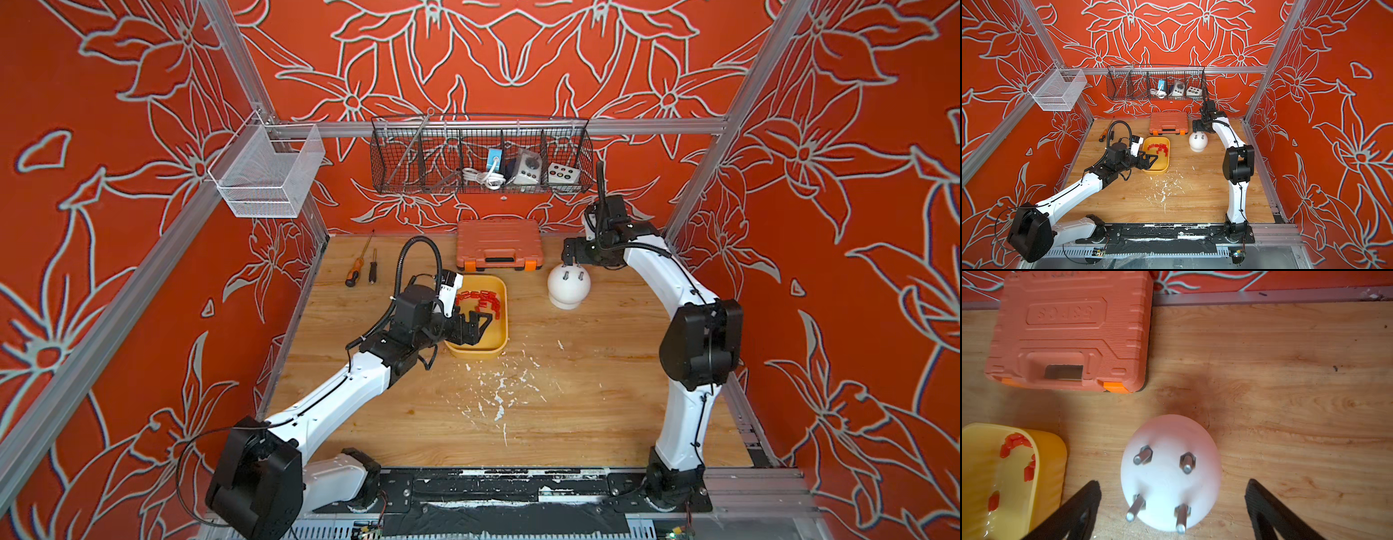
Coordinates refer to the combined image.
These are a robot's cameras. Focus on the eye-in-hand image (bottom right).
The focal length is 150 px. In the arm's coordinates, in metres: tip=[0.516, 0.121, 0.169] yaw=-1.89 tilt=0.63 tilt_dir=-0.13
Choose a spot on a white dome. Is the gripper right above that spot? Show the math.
White dome: at (1167, 487)
Where the gripper would land: (1180, 469)
Error right in the picture ~ -0.012 m
Error up in the picture ~ -0.015 m
Picture right, in the arm's axes = (cos(yaw), sin(yaw)) = (cos(-1.89), sin(-1.89)) = (-0.314, -0.949)
Picture up, in the arm's axes = (-sin(yaw), cos(yaw)) = (0.949, -0.314)
Move = error right * picture right + error up * picture up = -0.012 * (-0.314, -0.949) + (-0.015) * (0.949, -0.314) = (-0.010, 0.016) m
Goal = tip + move = (0.516, 0.121) + (-0.010, 0.016) = (0.506, 0.137) m
Length of the move = sqrt((-0.010)**2 + 0.016**2) = 0.019 m
Lined up (within 0.02 m)? 0.019 < 0.02, so yes
